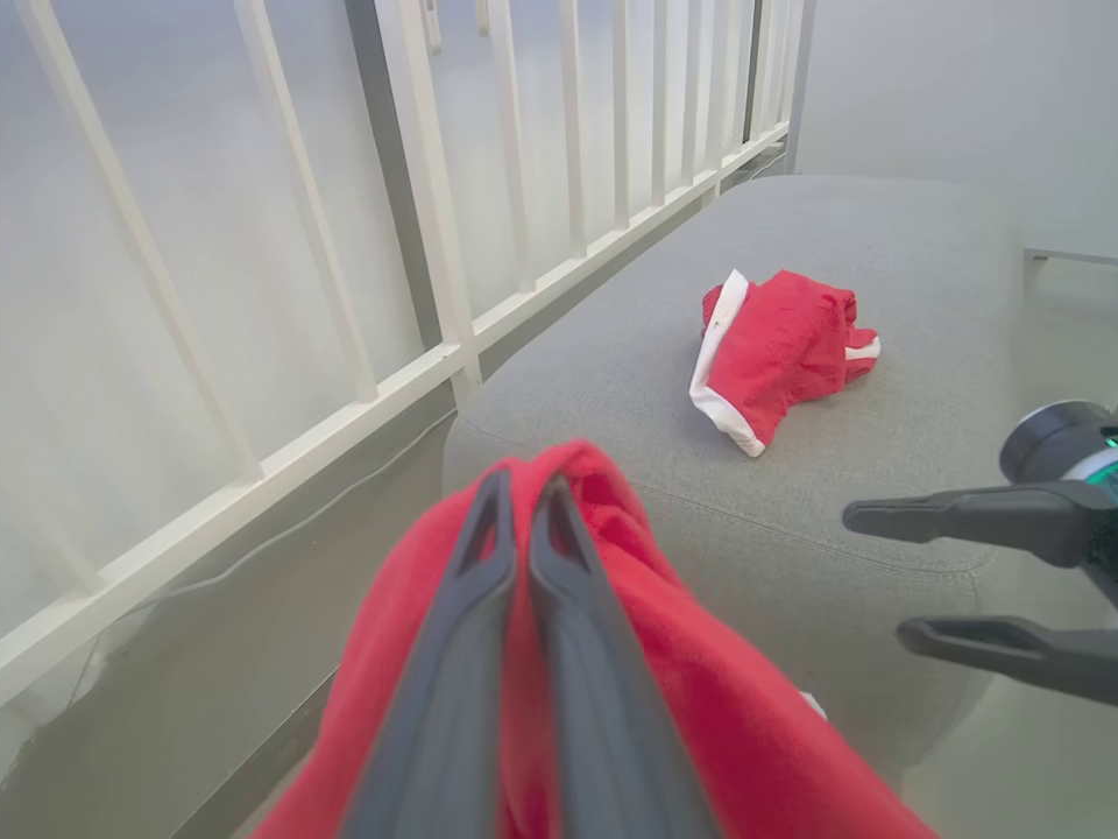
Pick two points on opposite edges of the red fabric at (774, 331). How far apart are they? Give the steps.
Actual size ~ 12.8 cm
Opposite edges: (746, 293), (823, 396)
Size in the image = sqrt((823 - 746)**2 + (396 - 293)**2) = 129 px
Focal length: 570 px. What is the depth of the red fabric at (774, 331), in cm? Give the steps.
Depth = focal length * actual size / size in the image = 570 * 12.8 / 129 = 56.6 cm
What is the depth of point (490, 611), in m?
0.074
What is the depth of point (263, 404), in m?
1.014
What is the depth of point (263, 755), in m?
0.656
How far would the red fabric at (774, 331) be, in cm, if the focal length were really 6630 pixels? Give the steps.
Depth = focal length * actual size / size in the image = 6630 * 12.8 / 129 = 657.9 cm
